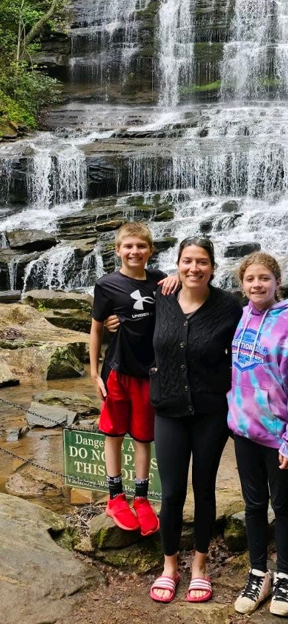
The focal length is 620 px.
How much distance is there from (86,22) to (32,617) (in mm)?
28542

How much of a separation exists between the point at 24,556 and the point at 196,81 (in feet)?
83.0

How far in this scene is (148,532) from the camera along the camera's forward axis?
312 centimetres

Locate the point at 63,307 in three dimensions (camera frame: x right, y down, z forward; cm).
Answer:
(-151, -9, 1162)

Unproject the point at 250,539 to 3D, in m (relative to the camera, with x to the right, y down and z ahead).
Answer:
(0.47, 1.00, 2.73)

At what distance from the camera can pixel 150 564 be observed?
3145 mm

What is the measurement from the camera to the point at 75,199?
18.5 metres

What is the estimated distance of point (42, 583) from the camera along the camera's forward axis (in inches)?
111

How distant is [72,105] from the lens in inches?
1009

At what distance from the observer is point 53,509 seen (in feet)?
13.7

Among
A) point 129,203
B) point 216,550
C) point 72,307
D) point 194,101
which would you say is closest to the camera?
point 216,550

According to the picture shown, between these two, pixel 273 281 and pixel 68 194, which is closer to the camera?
pixel 273 281

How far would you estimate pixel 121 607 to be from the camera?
2.78 metres

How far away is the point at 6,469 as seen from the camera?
4.93m

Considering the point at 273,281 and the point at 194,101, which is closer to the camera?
the point at 273,281

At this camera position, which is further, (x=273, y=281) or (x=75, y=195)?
(x=75, y=195)

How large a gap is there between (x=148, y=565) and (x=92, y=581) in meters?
0.33

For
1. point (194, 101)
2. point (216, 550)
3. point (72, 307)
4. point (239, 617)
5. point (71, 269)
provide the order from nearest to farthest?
point (239, 617) → point (216, 550) → point (72, 307) → point (71, 269) → point (194, 101)

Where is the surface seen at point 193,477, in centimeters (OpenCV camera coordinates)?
(22, 74, 280)

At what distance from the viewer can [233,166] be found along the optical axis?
17.8 m

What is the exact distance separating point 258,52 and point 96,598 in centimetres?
2558

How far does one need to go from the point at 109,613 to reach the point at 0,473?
7.66ft

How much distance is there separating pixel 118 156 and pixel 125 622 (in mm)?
17039
